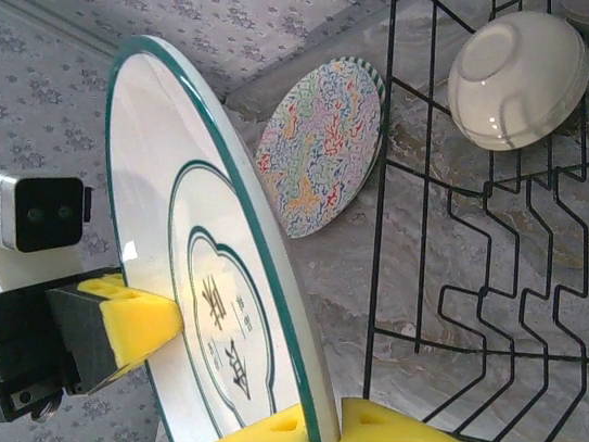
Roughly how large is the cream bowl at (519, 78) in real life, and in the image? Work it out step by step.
Actual size ≈ 10.1 cm
Opposite edges: (472, 35), (560, 123)
Apparent size = √((560 − 472)² + (123 − 35)²) = 124 px
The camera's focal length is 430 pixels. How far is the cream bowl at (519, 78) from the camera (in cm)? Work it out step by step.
Distance = focal length × actual size ÷ apparent size = 430 × 10.1 ÷ 124 = 35.0 cm
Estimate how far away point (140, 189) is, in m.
0.19
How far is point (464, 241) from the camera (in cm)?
41.4
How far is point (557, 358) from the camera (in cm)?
33.3
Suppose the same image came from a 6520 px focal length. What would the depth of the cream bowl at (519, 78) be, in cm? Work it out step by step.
Distance = focal length × actual size ÷ apparent size = 6520 × 10.1 ÷ 124 = 531.1 cm
